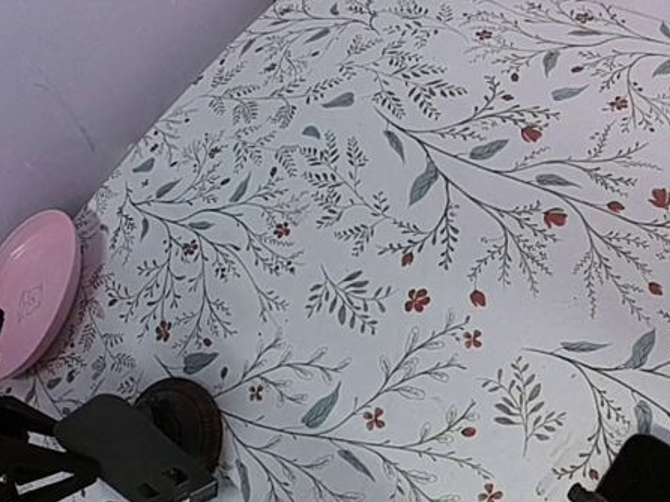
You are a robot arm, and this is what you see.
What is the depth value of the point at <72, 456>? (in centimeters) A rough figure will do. 28cm
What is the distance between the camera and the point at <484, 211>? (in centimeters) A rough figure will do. 33cm
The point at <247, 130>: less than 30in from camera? yep
